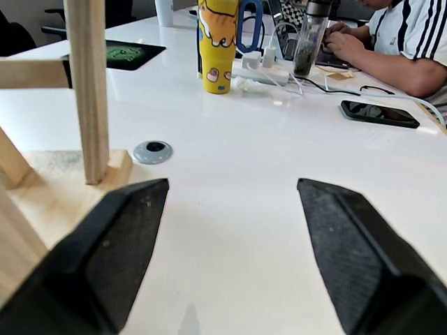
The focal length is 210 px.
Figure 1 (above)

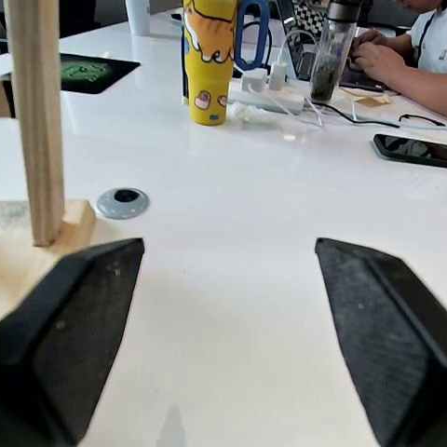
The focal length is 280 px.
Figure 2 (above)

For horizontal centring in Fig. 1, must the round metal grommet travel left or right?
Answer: right
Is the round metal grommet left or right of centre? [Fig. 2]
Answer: left
